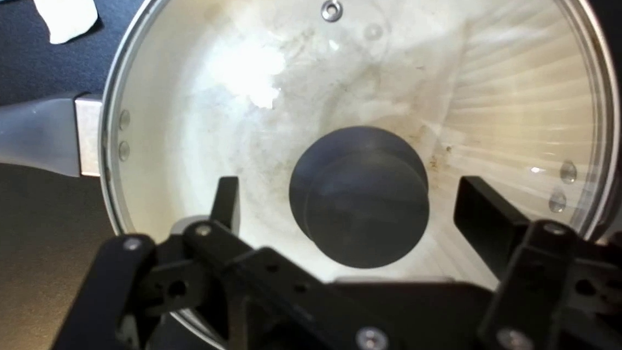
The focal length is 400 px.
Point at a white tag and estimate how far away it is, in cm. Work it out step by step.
Pixel: (65, 12)
Opposite edges: (43, 19), (93, 0)
Size in the image = sqrt((93 - 43)^2 + (19 - 0)^2) = 53 px
Actual size ≈ 3.6 cm
Distance = focal length * actual size / size in the image = 400 * 3.6 / 53 = 27.2 cm
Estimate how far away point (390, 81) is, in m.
0.274
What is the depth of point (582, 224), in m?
0.229
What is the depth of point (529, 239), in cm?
11.2
